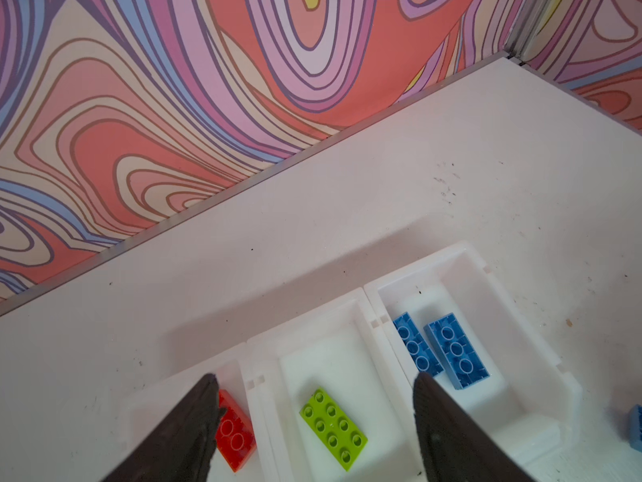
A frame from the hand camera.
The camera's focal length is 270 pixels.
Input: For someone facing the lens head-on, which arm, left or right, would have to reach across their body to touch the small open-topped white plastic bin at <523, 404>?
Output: Right.
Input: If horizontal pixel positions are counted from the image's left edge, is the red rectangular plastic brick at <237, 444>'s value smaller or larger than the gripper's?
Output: Smaller.
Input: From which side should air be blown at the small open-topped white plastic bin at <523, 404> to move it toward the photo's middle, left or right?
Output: Right.
